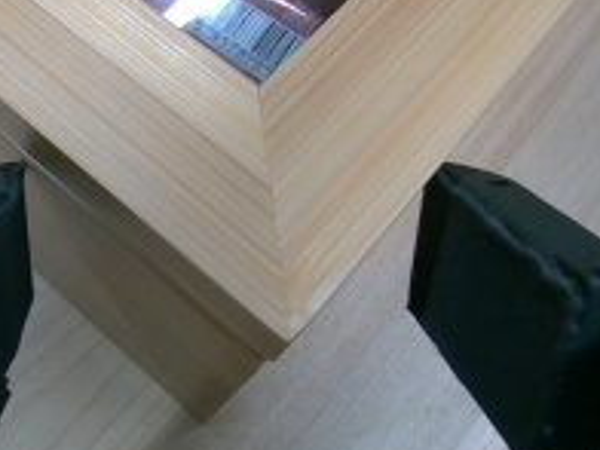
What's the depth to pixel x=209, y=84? 3.9 inches
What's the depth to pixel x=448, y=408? 6.6 inches
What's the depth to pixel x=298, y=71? 4.1 inches
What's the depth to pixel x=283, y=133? 3.9 inches
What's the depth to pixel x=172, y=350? 5.0 inches
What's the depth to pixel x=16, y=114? 3.6 inches
